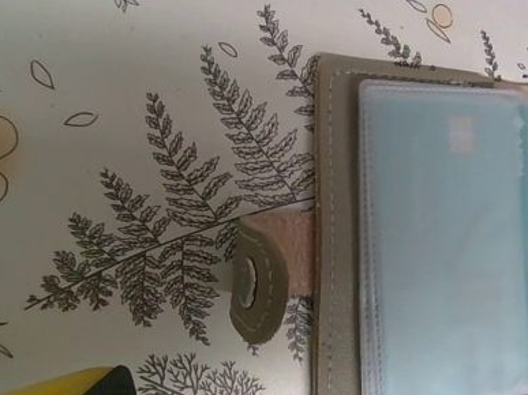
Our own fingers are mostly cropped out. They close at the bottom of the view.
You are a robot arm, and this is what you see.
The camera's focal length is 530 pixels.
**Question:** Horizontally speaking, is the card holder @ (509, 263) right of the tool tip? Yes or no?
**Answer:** yes

